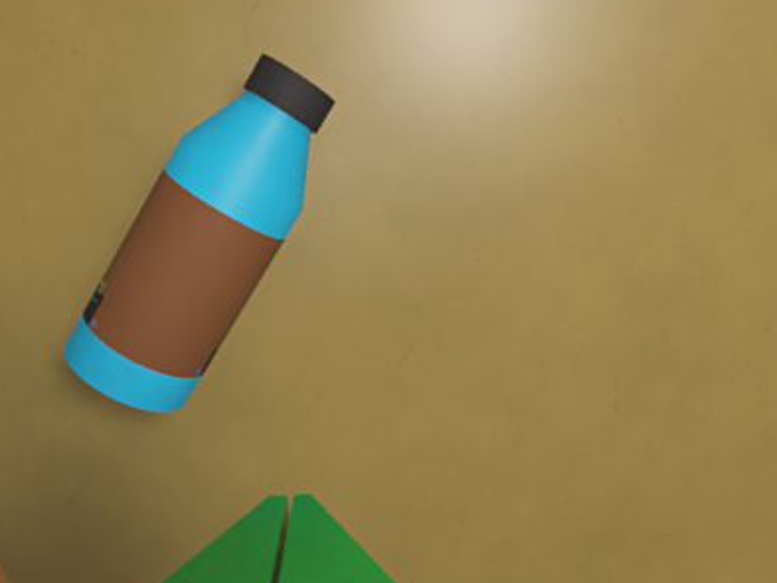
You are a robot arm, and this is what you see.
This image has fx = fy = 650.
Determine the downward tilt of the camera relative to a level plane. 77°.
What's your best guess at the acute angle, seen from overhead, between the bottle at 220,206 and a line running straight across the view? 57°.
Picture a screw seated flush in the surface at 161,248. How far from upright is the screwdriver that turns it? 22°.
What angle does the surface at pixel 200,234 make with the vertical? 90°.
